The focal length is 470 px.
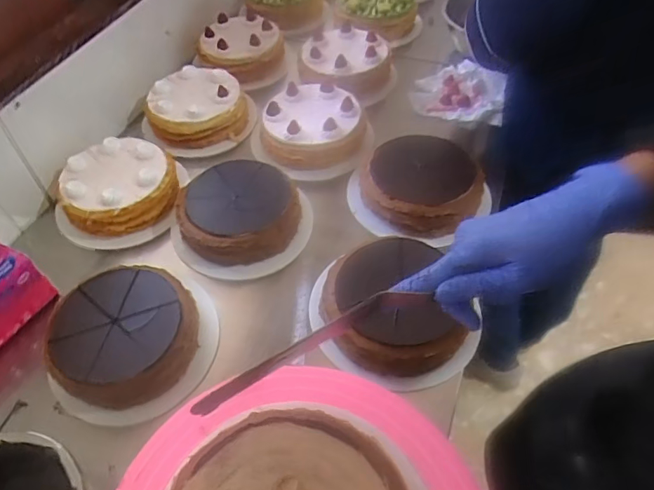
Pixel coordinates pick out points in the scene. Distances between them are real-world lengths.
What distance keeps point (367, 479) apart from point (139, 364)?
0.30 m

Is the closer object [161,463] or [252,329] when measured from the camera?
[161,463]

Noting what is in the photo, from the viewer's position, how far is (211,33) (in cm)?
91.4

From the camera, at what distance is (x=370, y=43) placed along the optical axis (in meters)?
0.93

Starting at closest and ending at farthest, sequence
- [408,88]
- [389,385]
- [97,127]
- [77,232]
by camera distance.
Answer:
[389,385] → [77,232] → [97,127] → [408,88]

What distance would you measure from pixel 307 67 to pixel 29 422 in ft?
2.40

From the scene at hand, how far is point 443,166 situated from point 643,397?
0.41 meters

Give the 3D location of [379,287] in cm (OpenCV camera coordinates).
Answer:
(6.3, 5.2, 57.7)

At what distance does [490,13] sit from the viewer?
680mm

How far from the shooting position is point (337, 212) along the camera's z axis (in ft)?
2.41

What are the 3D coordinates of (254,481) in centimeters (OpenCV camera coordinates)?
(-5.0, 16.2, 31.6)

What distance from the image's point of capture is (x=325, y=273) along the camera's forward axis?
627mm

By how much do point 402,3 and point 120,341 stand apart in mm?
903

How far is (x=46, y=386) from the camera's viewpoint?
0.54m

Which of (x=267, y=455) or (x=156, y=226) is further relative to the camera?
(x=156, y=226)

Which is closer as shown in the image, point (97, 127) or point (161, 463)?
point (161, 463)

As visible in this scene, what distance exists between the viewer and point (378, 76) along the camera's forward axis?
89.0 centimetres

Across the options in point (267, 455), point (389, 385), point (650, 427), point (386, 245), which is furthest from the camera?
point (386, 245)

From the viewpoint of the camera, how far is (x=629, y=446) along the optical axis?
0.38 metres

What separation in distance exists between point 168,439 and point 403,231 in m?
0.43

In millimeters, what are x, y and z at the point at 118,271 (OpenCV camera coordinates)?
(-270, 34, 592)

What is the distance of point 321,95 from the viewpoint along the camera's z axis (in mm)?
834

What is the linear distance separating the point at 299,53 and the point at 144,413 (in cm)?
71.8
